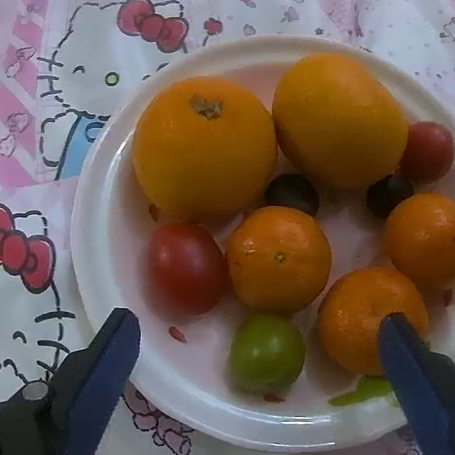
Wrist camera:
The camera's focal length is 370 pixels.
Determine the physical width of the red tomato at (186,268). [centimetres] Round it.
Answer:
Maybe 3 cm.
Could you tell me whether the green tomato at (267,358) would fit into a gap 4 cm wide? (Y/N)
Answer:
Y
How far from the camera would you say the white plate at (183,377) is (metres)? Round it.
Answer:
The white plate at (183,377) sits about 0.13 m away.
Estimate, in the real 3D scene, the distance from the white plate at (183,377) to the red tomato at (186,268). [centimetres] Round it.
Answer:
They're about 4 cm apart.
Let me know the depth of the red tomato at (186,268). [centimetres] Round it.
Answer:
14 cm from the camera.
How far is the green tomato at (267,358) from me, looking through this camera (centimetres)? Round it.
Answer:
13 cm, roughly.
